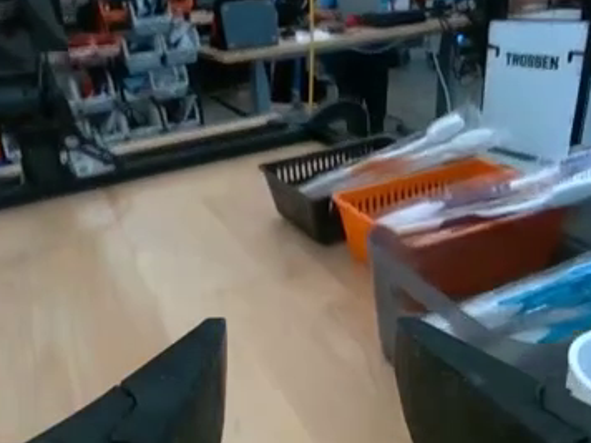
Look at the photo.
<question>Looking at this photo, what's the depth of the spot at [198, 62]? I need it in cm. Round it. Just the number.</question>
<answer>225</answer>
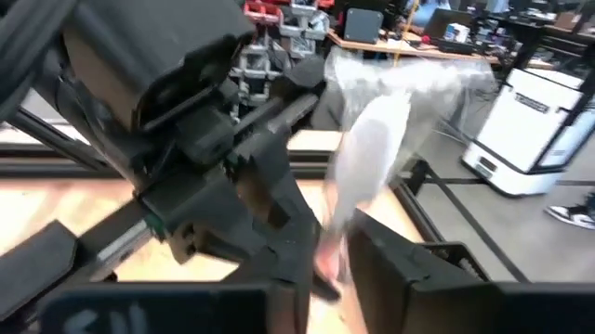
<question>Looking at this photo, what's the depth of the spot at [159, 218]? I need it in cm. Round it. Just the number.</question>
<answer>12</answer>
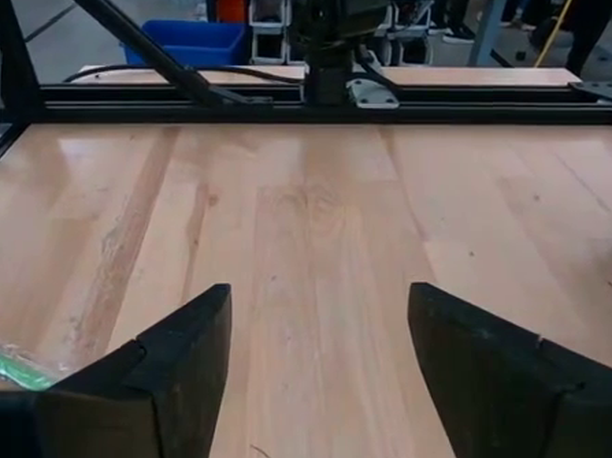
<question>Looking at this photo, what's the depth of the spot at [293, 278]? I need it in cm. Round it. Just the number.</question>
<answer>34</answer>
